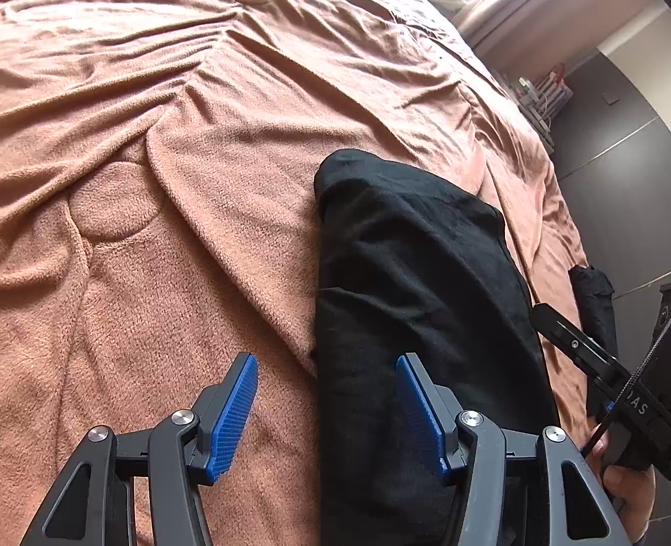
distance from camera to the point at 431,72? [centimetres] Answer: The depth of the point at 431,72 is 38.5 centimetres.
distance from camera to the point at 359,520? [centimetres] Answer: The depth of the point at 359,520 is 9.9 centimetres.
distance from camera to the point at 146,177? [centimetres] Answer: The depth of the point at 146,177 is 13.7 centimetres.
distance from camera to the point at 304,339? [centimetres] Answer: The depth of the point at 304,339 is 14.3 centimetres.
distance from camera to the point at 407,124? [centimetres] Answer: The depth of the point at 407,124 is 30.8 centimetres.
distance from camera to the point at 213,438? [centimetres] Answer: The depth of the point at 213,438 is 6.7 centimetres.
